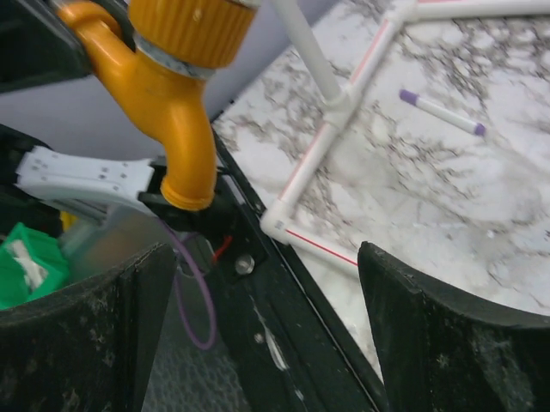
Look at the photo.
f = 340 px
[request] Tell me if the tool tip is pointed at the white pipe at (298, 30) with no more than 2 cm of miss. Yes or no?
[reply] No.
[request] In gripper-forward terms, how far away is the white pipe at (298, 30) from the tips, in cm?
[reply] Approx. 30.0 cm.
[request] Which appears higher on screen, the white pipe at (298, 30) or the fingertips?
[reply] The white pipe at (298, 30).
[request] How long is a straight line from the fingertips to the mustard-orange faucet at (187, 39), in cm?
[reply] Approx. 8.8 cm.
